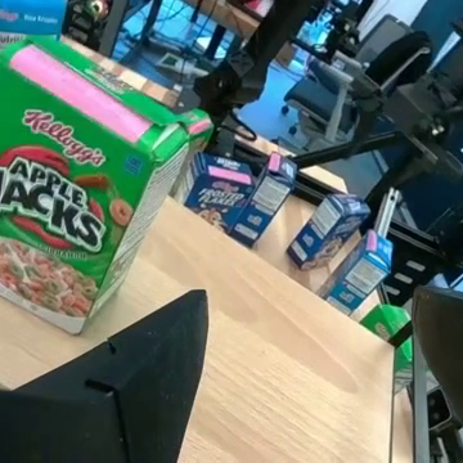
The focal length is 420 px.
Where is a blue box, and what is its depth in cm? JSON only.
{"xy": [214, 192], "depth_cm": 50.7}
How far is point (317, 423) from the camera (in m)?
0.26
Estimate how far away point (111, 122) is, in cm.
15.5
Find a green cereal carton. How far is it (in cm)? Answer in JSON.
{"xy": [82, 145], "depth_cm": 16.0}
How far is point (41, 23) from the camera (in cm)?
21.1
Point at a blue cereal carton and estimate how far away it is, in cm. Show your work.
Pixel: (342, 211)
Edge pixels: (298, 266), (355, 196)
Span in pixels = sqrt((355 - 298)^2 + (266 - 196)^2) = 90 px
Real span ≈ 14.2 cm
Distance = focal length * real span / span in pixels = 420 * 14.2 / 90 = 66.3 cm
